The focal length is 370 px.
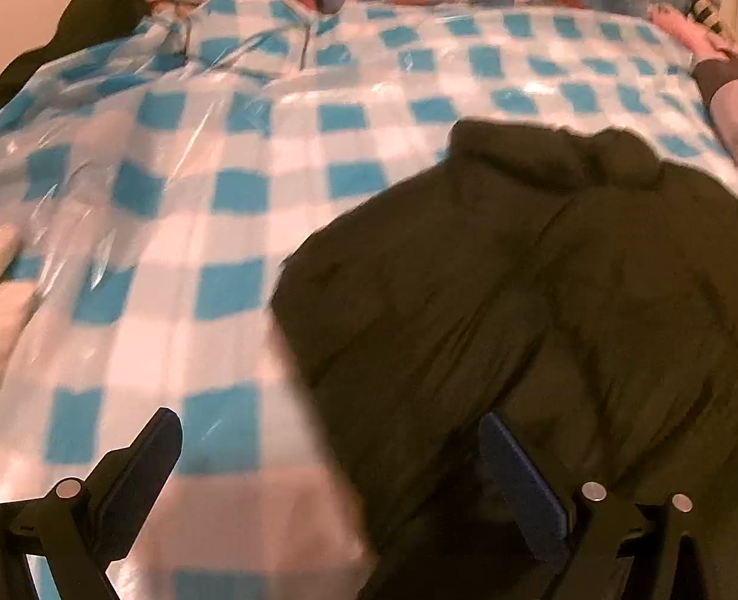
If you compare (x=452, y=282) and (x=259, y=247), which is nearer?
(x=452, y=282)

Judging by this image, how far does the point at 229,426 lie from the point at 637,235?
29.3 cm

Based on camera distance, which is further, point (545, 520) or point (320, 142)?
point (320, 142)

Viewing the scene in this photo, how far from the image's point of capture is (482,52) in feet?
1.471

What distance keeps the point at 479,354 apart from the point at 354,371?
5.8cm

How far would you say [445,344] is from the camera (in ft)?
0.559

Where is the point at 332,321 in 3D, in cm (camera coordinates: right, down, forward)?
(-1.8, 1.1, 18.5)

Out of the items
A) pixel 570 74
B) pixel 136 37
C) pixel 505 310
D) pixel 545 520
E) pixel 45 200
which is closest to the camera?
pixel 545 520

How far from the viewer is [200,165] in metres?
0.338

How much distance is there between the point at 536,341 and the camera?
0.554 ft

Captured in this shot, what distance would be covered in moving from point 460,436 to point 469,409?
12 mm

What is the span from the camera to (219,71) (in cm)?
39.4

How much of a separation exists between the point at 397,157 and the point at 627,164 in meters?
0.231

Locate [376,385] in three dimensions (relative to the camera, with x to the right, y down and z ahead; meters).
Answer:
(0.004, 0.038, 0.163)

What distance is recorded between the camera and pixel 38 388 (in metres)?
0.179

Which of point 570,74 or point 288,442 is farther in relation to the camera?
point 570,74

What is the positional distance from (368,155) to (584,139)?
219 mm

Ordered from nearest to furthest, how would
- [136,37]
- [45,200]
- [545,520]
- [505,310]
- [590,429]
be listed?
[545,520]
[590,429]
[505,310]
[45,200]
[136,37]

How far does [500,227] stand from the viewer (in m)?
0.221

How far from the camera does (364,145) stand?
14.29 inches

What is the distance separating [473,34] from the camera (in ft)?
1.525

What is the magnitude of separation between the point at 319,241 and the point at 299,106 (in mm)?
271

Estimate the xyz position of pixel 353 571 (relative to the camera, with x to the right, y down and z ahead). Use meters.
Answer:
(-0.004, 0.132, 0.145)
